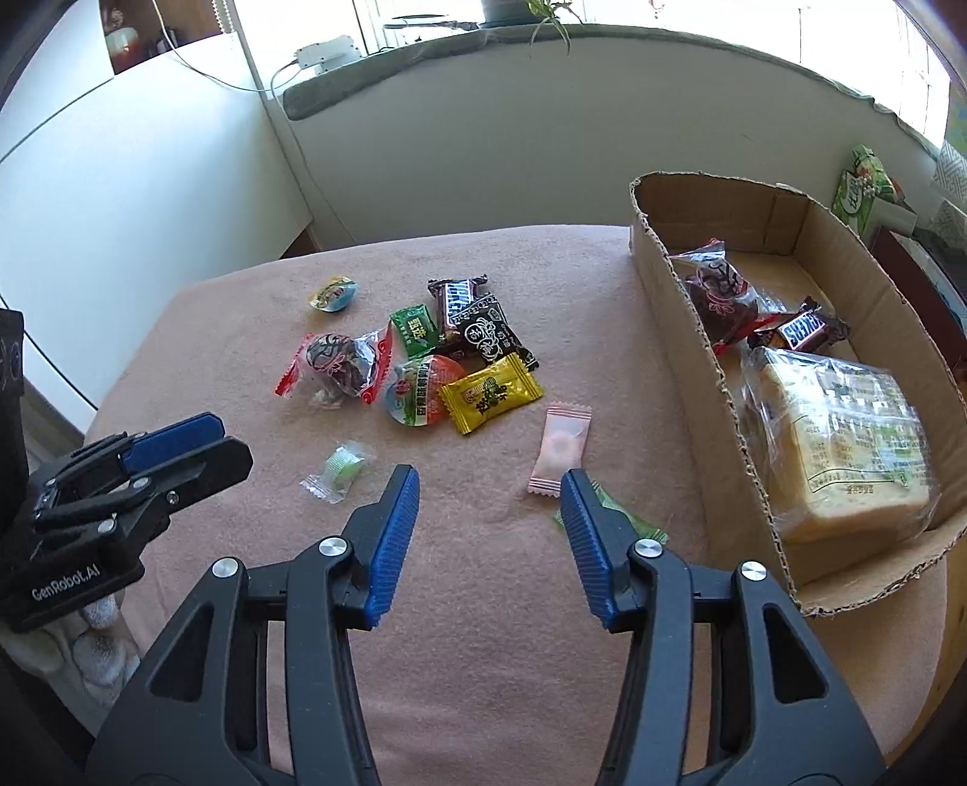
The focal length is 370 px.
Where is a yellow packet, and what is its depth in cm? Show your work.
Pixel: (491, 391)
Opposite edges: (449, 412), (529, 373)
Span in the image = √((529 − 449)² + (412 − 373)²) = 89 px
Real span ≈ 4.7 cm
Depth = focal length × real span / span in the image = 370 × 4.7 / 89 = 19.5 cm
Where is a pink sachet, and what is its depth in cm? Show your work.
Pixel: (569, 421)
Opposite edges: (541, 445), (581, 455)
Span in the image = √((581 − 541)² + (455 − 445)²) = 41 px
Real span ≈ 2.0 cm
Depth = focal length × real span / span in the image = 370 × 2.0 / 41 = 18.0 cm
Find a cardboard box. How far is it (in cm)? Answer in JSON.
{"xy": [793, 250], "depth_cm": 21.8}
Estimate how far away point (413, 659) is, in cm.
12.3
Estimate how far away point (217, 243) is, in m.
0.50
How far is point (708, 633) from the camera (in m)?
0.11
